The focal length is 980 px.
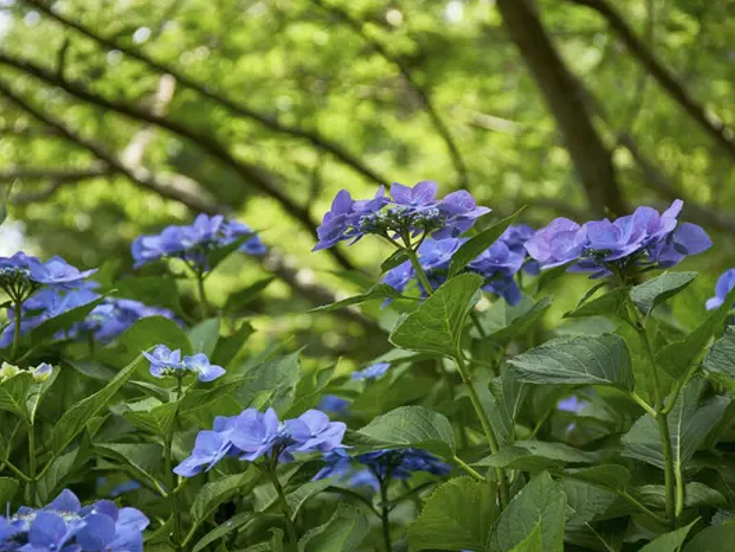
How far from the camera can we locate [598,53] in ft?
16.7

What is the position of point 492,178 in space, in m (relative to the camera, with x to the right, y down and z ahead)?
(0.69, -0.54, 5.39)

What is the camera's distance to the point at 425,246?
119 centimetres

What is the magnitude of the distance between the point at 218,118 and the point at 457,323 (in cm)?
368

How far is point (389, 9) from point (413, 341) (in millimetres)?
3810

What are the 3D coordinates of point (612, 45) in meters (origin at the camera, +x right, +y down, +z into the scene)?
(1.01, -0.95, 4.04)

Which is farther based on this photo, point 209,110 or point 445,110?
point 445,110

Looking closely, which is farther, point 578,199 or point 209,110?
point 578,199

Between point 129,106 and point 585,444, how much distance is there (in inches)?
120

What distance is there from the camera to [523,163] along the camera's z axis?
5.44 m

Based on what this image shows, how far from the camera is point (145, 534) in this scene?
99 centimetres

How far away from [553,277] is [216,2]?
3.08 m

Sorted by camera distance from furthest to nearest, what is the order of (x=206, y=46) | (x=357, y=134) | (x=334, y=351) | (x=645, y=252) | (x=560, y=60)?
(x=334, y=351)
(x=357, y=134)
(x=206, y=46)
(x=560, y=60)
(x=645, y=252)

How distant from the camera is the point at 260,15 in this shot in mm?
4308

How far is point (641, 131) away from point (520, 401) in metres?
4.50

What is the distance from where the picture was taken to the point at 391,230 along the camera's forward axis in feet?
3.35

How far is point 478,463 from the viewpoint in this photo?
90 centimetres

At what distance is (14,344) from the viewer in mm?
1166

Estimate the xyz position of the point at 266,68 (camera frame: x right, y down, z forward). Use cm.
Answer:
(-47, -95, 450)

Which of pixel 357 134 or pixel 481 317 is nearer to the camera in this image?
pixel 481 317

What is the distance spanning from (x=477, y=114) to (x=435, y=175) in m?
0.45

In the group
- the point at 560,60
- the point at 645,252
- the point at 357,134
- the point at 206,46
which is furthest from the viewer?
the point at 357,134

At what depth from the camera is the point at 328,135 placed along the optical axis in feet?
16.5
